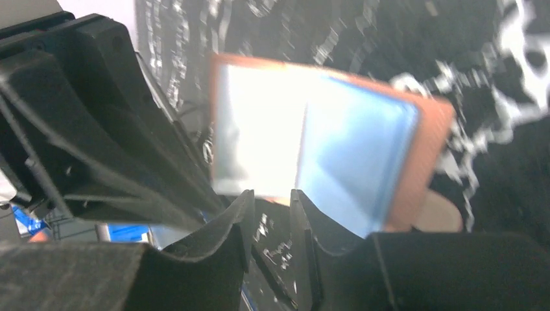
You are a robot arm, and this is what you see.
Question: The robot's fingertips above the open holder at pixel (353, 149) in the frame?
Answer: No.

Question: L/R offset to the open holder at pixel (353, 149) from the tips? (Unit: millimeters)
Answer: 45mm to the right.

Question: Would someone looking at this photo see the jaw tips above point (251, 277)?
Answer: Yes.

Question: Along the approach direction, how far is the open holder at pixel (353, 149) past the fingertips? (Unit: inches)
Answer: Roughly 0.8in.

